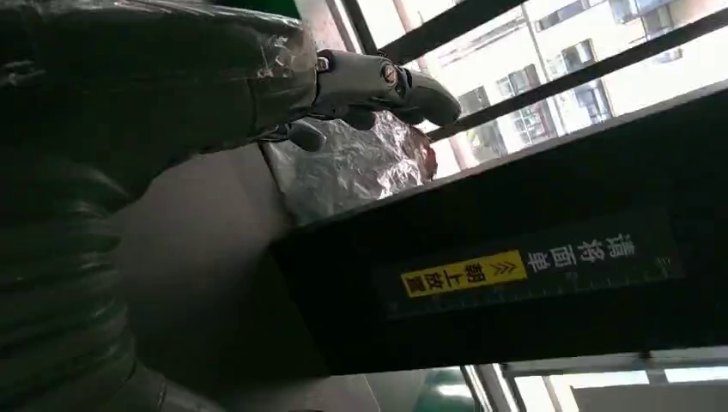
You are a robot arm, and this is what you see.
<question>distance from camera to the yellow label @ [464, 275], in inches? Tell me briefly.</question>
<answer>10.0 inches or so.</answer>
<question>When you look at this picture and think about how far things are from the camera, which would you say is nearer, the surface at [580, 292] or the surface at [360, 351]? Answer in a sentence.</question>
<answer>I'd say the surface at [580, 292].</answer>
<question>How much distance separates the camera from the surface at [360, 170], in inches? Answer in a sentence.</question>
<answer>I'd say 16.0 inches.</answer>
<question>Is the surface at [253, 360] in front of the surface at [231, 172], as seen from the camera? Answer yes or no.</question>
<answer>yes</answer>
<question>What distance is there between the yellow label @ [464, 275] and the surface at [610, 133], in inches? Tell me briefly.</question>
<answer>approx 4.7 inches</answer>
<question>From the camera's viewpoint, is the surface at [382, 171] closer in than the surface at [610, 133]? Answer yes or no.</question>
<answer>no</answer>
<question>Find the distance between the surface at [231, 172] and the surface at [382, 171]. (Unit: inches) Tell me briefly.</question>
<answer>About 6.7 inches.</answer>
